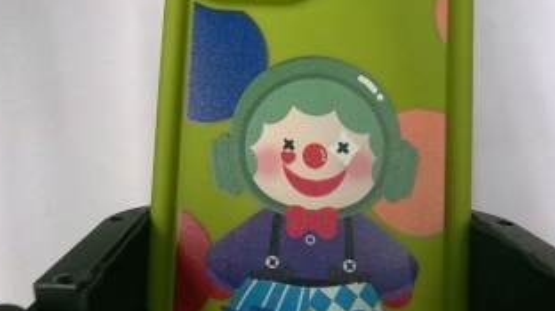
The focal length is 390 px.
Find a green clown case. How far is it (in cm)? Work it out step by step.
Position in the image: (310, 212)
Edge pixels: (153, 196), (468, 201)
Size in pixels = sqrt((468 - 153)**2 + (201 - 196)**2) = 315 px
Real size ~ 6.5 cm
Depth = focal length * real size / size in pixels = 390 * 6.5 / 315 = 8.0 cm
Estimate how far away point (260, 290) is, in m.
0.078
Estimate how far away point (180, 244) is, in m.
0.080
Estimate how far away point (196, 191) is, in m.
0.081
